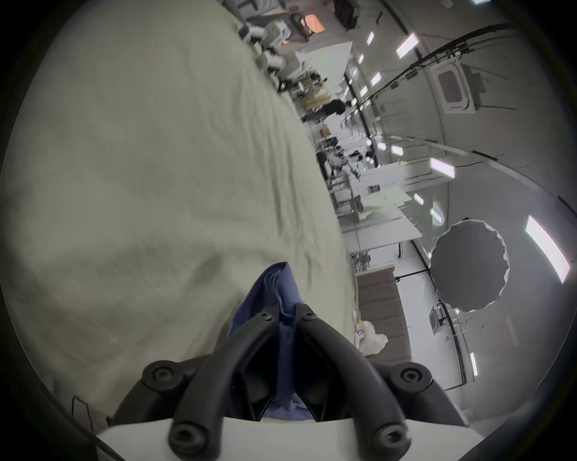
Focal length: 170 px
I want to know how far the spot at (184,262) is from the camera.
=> The z-distance from the camera to the spot at (184,262) is 10.6 centimetres.
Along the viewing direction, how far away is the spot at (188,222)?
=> The spot at (188,222) is at a depth of 11.6 centimetres.
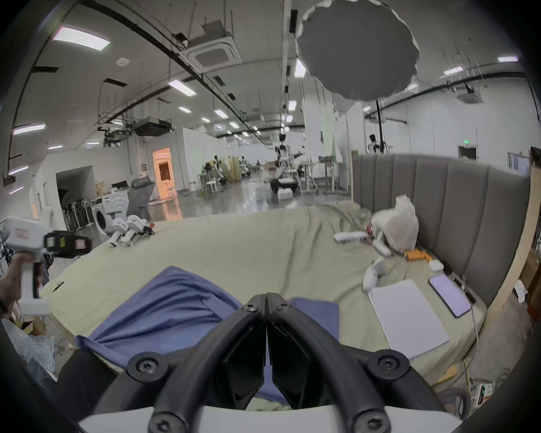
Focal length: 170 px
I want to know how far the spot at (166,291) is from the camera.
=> The z-distance from the camera to the spot at (166,291) is 43.3 centimetres.
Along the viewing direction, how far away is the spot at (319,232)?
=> The spot at (319,232) is at a depth of 74.6 centimetres.
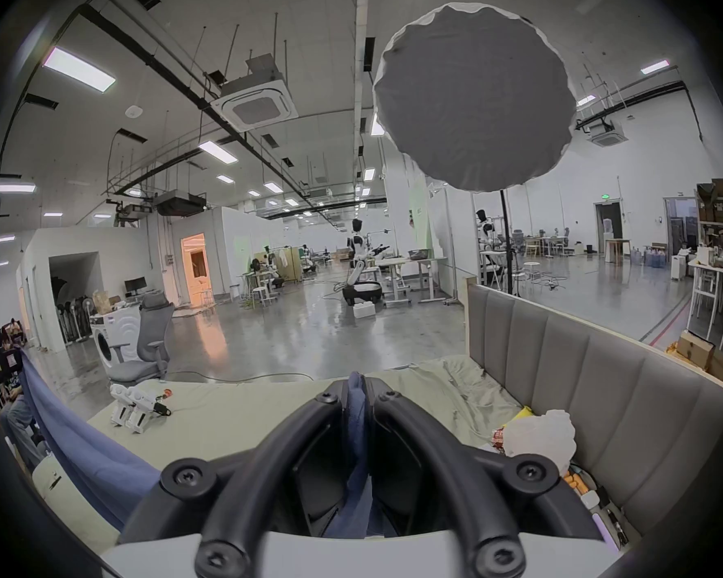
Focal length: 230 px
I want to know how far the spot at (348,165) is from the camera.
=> The z-distance from the camera to the spot at (348,165) is 719.9 centimetres.
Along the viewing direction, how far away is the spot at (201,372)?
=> The spot at (201,372) is at a depth of 209.2 centimetres.
